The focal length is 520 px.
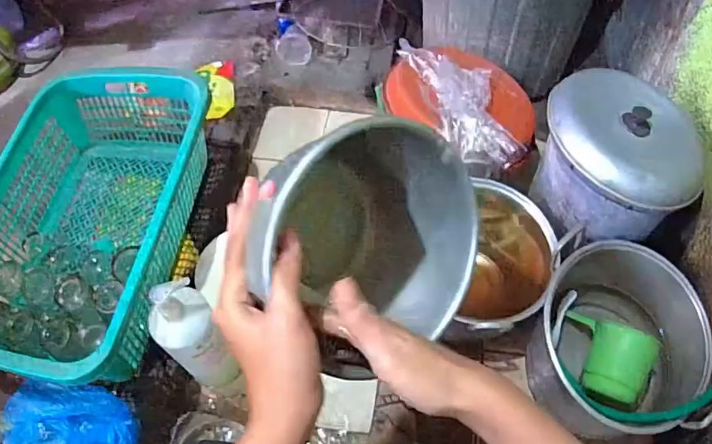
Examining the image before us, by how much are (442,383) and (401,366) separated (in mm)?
30

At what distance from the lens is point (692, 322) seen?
2.602 feet

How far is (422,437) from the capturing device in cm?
88.6

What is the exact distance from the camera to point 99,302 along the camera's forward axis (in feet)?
2.543

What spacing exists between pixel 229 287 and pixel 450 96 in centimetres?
76.6

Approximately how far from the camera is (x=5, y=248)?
859 millimetres

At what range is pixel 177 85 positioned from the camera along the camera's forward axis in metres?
0.918

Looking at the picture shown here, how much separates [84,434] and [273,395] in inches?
25.10

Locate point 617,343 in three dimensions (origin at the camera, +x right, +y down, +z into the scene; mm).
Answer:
(474, 203, 820)

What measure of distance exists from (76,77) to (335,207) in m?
0.766

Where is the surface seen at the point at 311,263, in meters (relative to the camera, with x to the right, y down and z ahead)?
(-0.043, 0.040, 0.491)

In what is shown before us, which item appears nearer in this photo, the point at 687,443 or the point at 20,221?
the point at 687,443

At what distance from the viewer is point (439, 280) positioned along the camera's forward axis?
0.449m

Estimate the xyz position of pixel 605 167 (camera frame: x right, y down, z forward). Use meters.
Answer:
(0.411, -0.101, 0.778)

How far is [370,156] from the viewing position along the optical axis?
1.543ft

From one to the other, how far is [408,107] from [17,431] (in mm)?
943

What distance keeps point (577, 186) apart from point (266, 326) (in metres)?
0.717

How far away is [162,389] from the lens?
831mm

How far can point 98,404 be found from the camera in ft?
2.461
